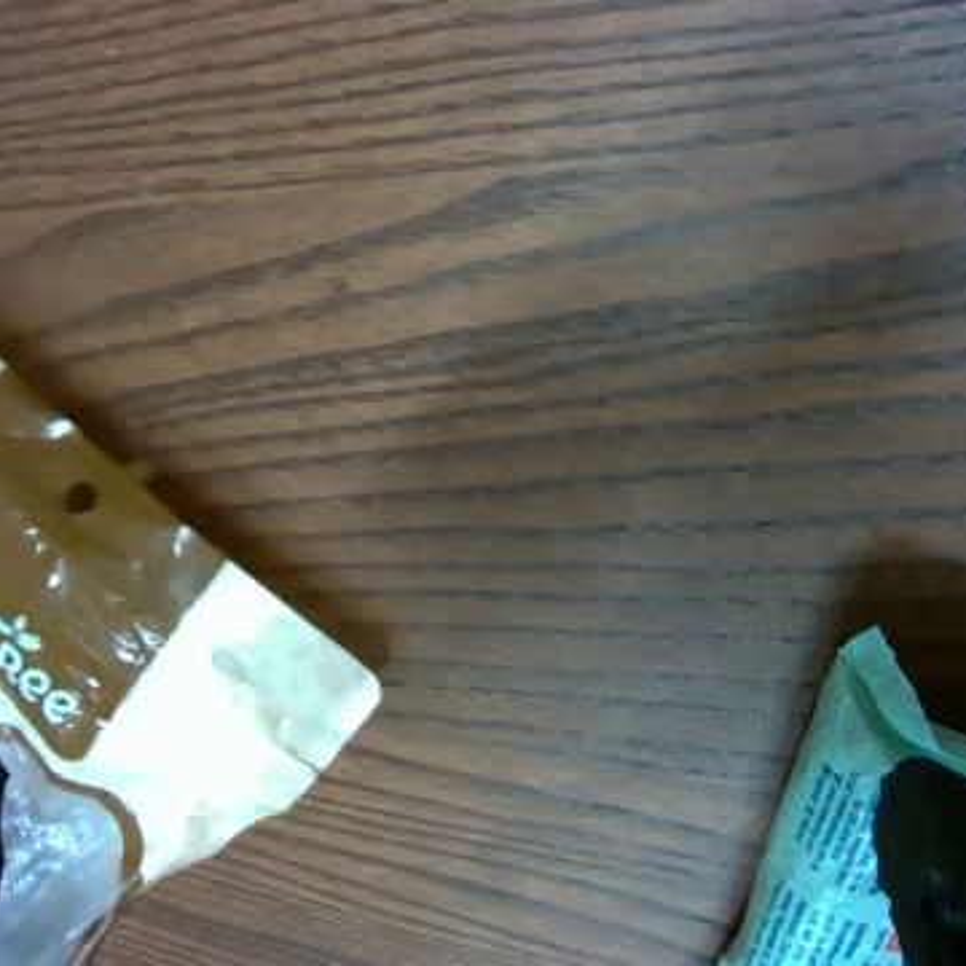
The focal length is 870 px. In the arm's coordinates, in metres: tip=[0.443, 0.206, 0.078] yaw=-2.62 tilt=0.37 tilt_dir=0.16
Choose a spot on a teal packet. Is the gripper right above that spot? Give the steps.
Teal packet: at (825, 854)
Spot straight below the gripper: (611, 541)
Error right in the image: about 0.043 m
Error up in the image: about -0.042 m
Image right, in the arm's axes = (cos(yaw), sin(yaw)) = (cos(-2.62), sin(-2.62)) = (-0.867, -0.498)
Image up, in the arm's axes = (-sin(yaw), cos(yaw)) = (0.498, -0.867)
Move = error right * image right + error up * image up = 0.043 * (-0.867, -0.498) + (-0.042) * (0.498, -0.867) = (-0.058, 0.015) m
New position = tip + move = (0.443, 0.206) + (-0.058, 0.015) = (0.385, 0.221) m
Length of the move = sqrt((-0.058)^2 + 0.015^2) = 0.060 m
Lined up (within 0.02 m)? 0.060 >= 0.02, so no
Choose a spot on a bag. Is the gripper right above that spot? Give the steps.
Bag: at (41, 591)
Spot straight below the gripper: (611, 541)
Error right in the image: about -0.137 m
Error up in the image: about -0.028 m
Image right, in the arm's axes = (cos(yaw), sin(yaw)) = (cos(-2.62), sin(-2.62)) = (-0.867, -0.498)
Image up, in the arm's axes = (-sin(yaw), cos(yaw)) = (0.498, -0.867)
Move = error right * image right + error up * image up = -0.137 * (-0.867, -0.498) + (-0.028) * (0.498, -0.867) = (0.105, 0.093) m
New position = tip + move = (0.443, 0.206) + (0.105, 0.093) = (0.548, 0.299) m
Length of the move = sqrt(0.105^2 + 0.093^2) = 0.140 m
Lined up (within 0.02 m)? 0.140 >= 0.02, so no
